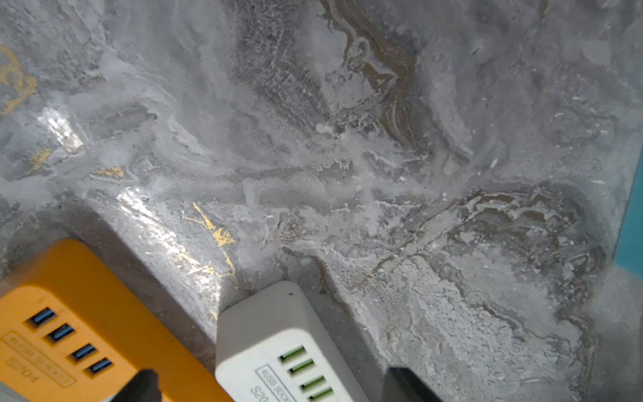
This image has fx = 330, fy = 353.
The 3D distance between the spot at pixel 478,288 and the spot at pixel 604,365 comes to 13.0 cm.
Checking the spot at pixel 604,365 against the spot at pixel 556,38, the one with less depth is the spot at pixel 556,38.
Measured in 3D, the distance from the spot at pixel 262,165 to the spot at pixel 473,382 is 20.1 cm.
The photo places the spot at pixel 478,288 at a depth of 19.9 cm.
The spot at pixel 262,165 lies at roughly 14.1 cm from the camera.
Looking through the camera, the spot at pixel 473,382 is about 23.2 cm away.
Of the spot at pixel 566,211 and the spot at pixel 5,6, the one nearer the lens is the spot at pixel 5,6.
